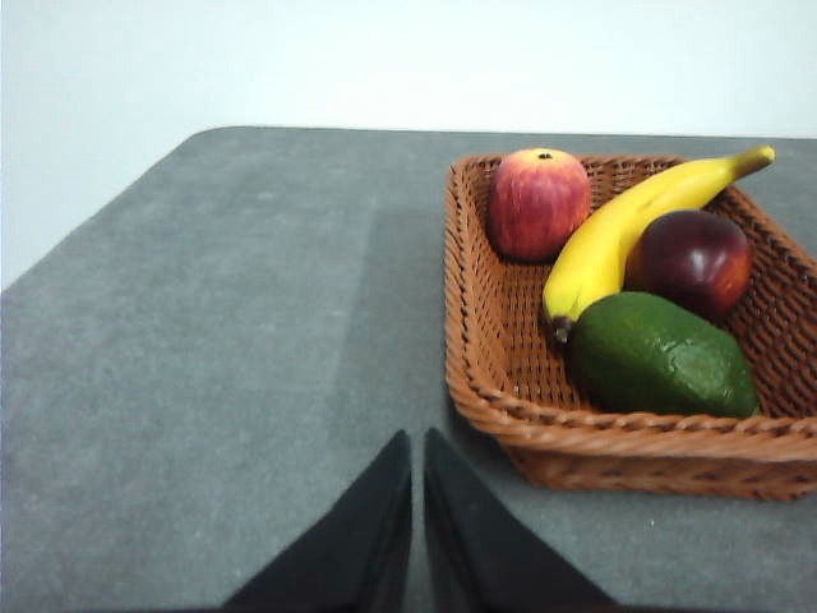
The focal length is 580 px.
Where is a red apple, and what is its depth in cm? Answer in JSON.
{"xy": [536, 203], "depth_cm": 37.5}
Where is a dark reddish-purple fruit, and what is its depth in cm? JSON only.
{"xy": [692, 262], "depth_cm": 31.4}
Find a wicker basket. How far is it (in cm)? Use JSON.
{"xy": [475, 359], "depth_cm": 23.6}
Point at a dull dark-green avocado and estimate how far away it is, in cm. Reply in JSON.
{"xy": [660, 356], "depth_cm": 25.5}
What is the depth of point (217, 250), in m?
0.445
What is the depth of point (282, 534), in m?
0.239
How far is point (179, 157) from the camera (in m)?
0.627
